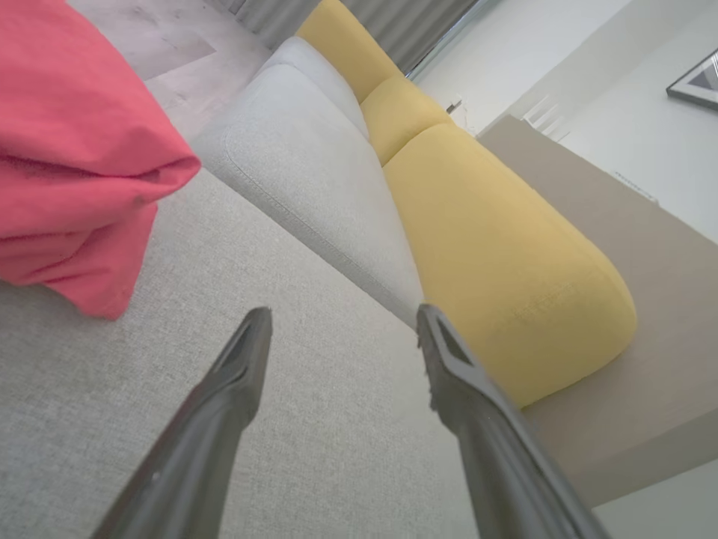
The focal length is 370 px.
Which of these is closer to the viewer: point (499, 116) or point (466, 75)?
Point (499, 116) is nearer.
More than 10 cm between the camera and point (141, 152)?
yes
So how far away from us is point (493, 218) in this picture? In cm, please.
It's roughly 92.1 cm from the lens.
